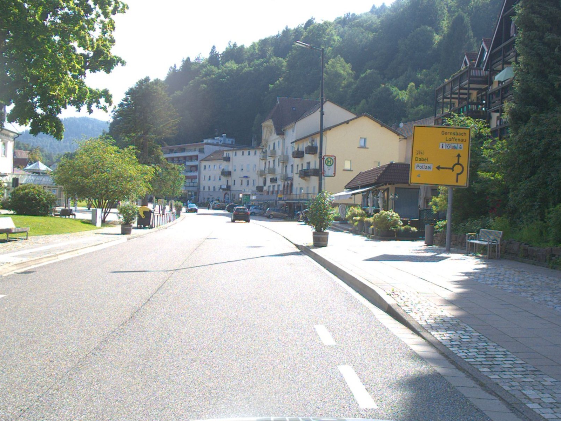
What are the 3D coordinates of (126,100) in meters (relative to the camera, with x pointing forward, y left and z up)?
(72.72, 19.88, 13.46)

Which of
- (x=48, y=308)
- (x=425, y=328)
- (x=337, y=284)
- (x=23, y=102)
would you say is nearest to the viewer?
(x=425, y=328)

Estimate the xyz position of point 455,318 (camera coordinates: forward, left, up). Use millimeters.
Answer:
(7637, -2350, -1380)

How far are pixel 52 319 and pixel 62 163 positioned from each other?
34.9 meters

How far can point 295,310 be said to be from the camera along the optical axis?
28.0 feet

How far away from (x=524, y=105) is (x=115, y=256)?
1558 centimetres

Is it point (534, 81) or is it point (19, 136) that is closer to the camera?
point (534, 81)

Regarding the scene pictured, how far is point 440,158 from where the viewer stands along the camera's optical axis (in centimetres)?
1986

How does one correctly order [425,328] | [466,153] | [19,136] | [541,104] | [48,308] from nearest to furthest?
[425,328] → [48,308] → [466,153] → [541,104] → [19,136]

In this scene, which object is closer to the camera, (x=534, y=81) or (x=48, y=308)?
(x=48, y=308)

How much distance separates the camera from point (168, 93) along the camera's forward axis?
73357mm

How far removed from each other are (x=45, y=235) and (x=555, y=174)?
63.4 ft

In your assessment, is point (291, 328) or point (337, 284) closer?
point (291, 328)

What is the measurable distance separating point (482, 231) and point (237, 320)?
1556 cm

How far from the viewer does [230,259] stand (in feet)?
54.3

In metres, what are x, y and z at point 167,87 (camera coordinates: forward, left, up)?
(74.63, 14.93, 15.46)

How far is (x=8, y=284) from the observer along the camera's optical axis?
11021 millimetres

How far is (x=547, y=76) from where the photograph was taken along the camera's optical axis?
20.8 meters

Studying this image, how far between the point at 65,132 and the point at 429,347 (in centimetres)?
3371

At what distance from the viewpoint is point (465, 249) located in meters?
20.3

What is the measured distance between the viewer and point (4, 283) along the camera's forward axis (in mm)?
10923

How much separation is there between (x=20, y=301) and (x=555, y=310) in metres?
8.33

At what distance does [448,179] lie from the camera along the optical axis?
19.8 meters
